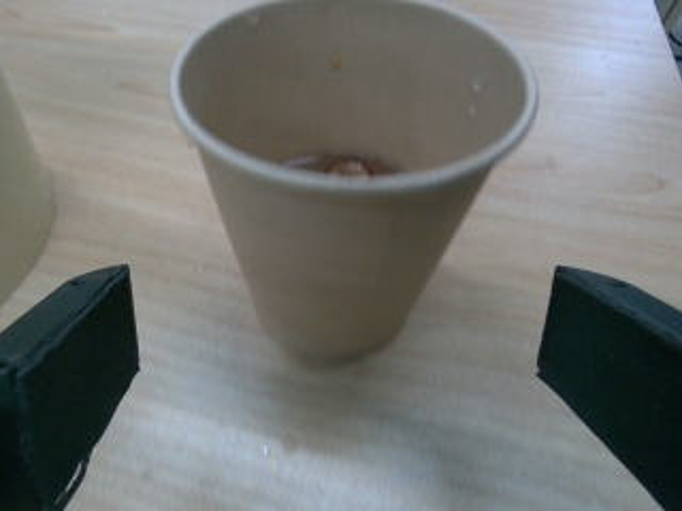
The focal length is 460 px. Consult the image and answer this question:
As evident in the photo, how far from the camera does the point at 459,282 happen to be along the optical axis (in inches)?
6.53

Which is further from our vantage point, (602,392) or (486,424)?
(486,424)

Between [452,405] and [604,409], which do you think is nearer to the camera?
[604,409]

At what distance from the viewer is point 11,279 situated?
0.149 meters

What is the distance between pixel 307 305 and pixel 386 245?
3.1 centimetres

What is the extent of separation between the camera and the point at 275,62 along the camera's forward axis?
129 millimetres

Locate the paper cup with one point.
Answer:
(348, 182)

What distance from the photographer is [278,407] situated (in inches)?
5.26

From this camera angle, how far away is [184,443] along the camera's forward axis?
0.125 metres

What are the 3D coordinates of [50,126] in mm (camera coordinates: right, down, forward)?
(-139, -62, 209)

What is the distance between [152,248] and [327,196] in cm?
10.9

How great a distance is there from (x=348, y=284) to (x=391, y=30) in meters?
0.072

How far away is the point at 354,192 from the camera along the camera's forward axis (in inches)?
3.19

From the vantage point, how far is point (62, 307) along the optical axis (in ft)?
0.220

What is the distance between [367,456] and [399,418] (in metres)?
0.014

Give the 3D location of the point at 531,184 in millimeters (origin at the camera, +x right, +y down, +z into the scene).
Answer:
(78, -30, 199)

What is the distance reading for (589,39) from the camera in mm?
279

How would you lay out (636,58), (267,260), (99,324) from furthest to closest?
(636,58) > (267,260) > (99,324)
